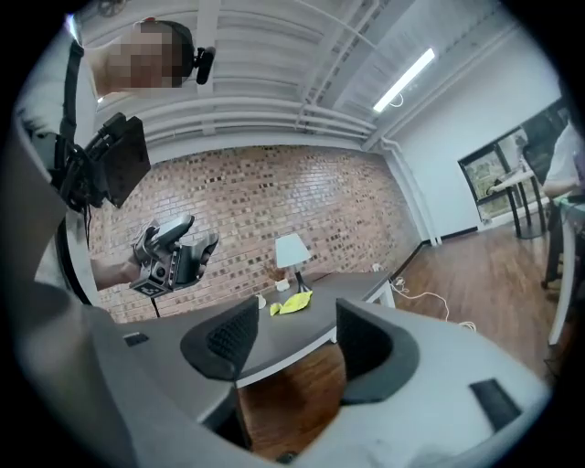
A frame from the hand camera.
(1) The point at (266, 120) and the point at (332, 153): which of them is farther from the lens?
Solution: the point at (332, 153)
(2) Distance, the point at (302, 122) to the brick wall near (274, 192)? Give it in meters.
Solution: approximately 1.16 m
(3) Of the point at (263, 319) and the point at (302, 122), which is a longer way from the camera?
Solution: the point at (302, 122)
(4) quick check: the brick wall near (274, 192) or the point at (395, 163) closer to cam?
Solution: the brick wall near (274, 192)
